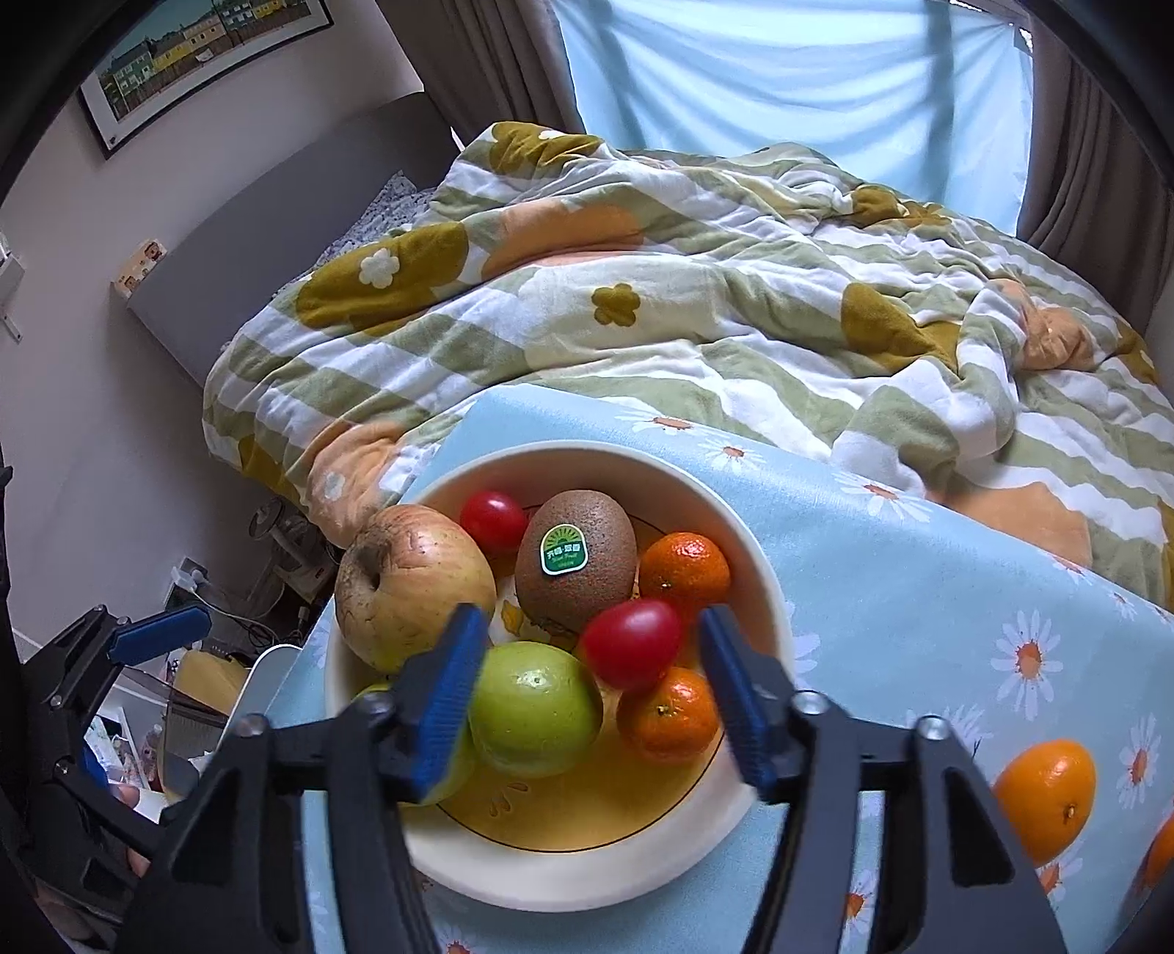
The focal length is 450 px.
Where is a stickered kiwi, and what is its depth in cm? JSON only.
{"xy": [575, 561], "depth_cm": 16.6}
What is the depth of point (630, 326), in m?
0.551
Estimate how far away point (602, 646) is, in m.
0.140
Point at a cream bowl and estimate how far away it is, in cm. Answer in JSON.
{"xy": [587, 878], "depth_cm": 11.8}
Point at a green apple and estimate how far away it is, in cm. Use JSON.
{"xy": [533, 709], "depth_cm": 13.1}
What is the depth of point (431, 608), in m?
0.149
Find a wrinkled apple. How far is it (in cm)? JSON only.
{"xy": [411, 587], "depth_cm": 14.9}
